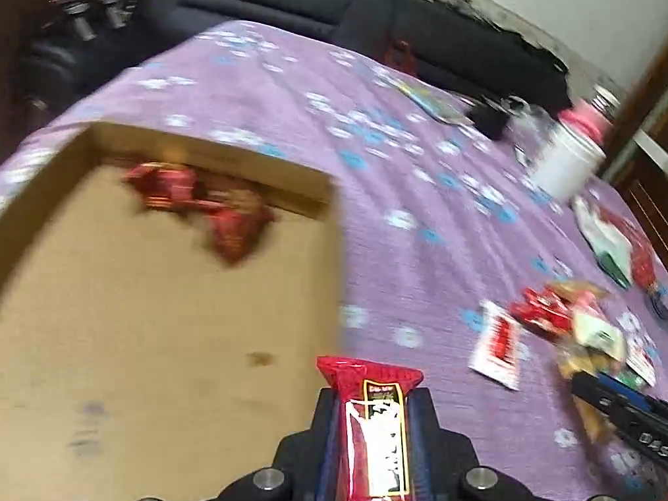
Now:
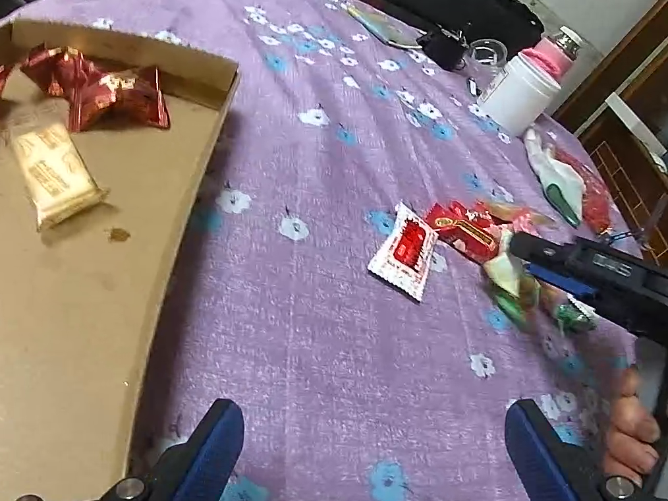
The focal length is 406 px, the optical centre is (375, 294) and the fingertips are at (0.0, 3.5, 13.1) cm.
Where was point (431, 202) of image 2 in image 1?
[510, 292]
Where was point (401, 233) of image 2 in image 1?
[492, 330]
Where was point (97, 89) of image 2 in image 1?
[207, 207]
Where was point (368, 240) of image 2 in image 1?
[466, 339]
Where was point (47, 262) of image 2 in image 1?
[195, 390]
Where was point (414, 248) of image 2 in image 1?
[504, 342]
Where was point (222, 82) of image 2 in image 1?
[317, 192]
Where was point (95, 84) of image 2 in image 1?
[202, 201]
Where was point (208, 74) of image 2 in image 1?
[304, 185]
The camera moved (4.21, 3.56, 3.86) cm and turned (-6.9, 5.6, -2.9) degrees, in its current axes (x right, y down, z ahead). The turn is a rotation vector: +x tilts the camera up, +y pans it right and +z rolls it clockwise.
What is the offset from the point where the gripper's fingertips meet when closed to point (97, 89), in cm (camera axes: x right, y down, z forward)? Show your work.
In image 1: (207, 207)
Lens distortion: too large to triangulate
Depth by eye ≈ 18.1 cm
Right of the camera ≈ -17.0 cm
Down from the camera ≈ -12.5 cm
From the fingertips = (right, down, depth) − fingertips = (-17.0, -12.5, 18.1) − (0.0, 3.5, 13.1) = (-17.0, -16.0, 5.0) cm
Between the fingers? no
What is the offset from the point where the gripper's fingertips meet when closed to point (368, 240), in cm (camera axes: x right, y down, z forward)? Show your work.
In image 1: (466, 339)
Lens distortion: small
Corrected for the turn = (466, 339) rotated by (6.9, -5.6, 2.9) degrees = (424, 293)
Shift in x = 424 − 368 = 56 px
Pixels from centre = 424 − 375 = 49 px
Depth = (focal length × move right − pixels from centre × move ahead) ÷ shift = (406 × 4.21 − 49 × 3.86) ÷ 56 = (1709.26 − 189.14) ÷ 56 = 1520.12 ÷ 56 = 27.1 cm
Right of the camera = (x − centre x) × depth ÷ focal length = (368 − 375) × 27.1 ÷ 406 = -0.5 cm
Down from the camera = (y − centre y) × depth ÷ focal length = (240 − 294) × 27.1 ÷ 406 = -3.6 cm
From the fingertips = (right, down, depth) − fingertips = (-0.5, -3.6, 27.1) − (0.0, 3.5, 13.1) = (-0.5, -7.1, 14.0) cm
Between the fingers? no
